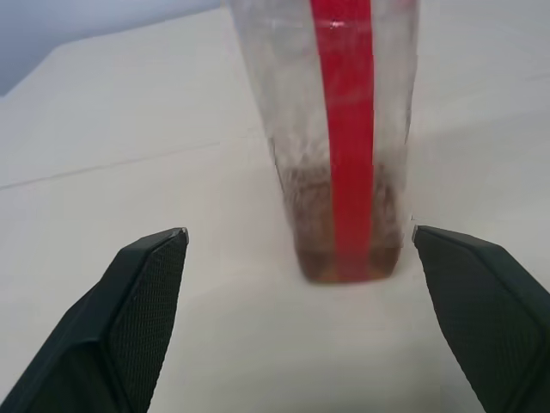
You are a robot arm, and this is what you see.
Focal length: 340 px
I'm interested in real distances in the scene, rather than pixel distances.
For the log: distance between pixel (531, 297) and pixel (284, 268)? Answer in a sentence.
In the real scene, pixel (531, 297) and pixel (284, 268) are separated by 4.3 inches, point to point.
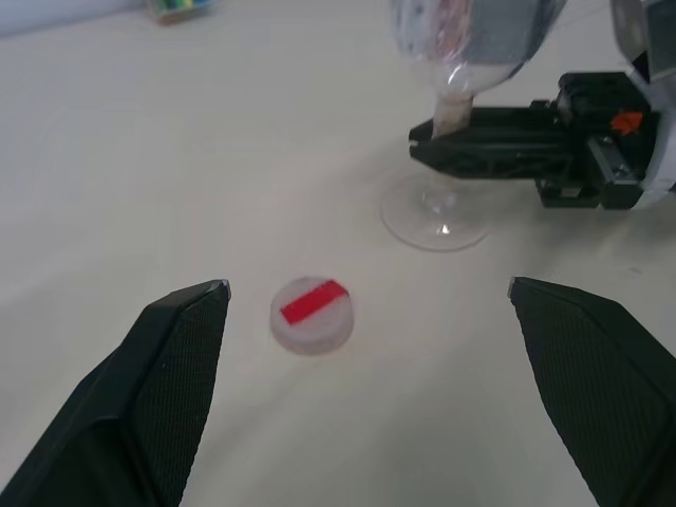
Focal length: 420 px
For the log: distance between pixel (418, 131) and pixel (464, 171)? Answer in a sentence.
In the real scene, pixel (418, 131) and pixel (464, 171) are separated by 1.3 inches, point to point.
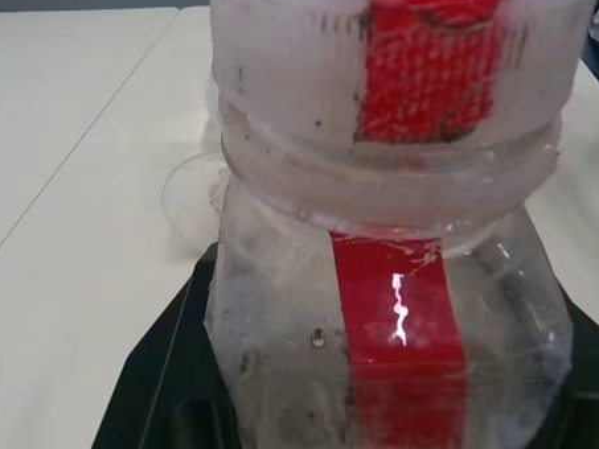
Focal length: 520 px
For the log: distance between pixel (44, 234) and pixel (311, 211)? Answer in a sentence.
In the real scene, pixel (44, 234) and pixel (311, 211) are separated by 11.6 inches, point to point.
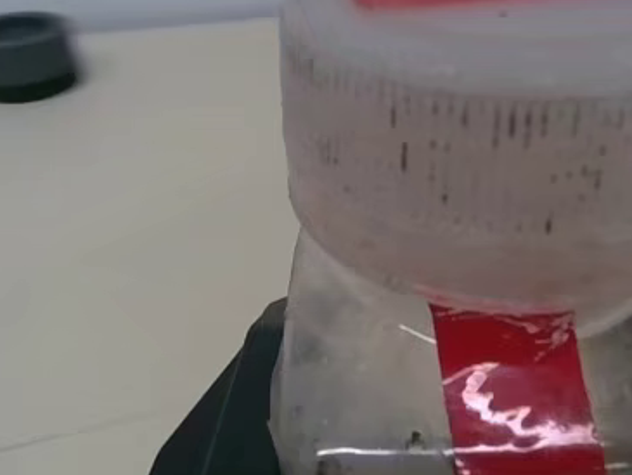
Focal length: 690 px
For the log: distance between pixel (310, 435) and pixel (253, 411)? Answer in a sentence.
In the real scene, pixel (310, 435) and pixel (253, 411) are separated by 0.4 inches, point to point.
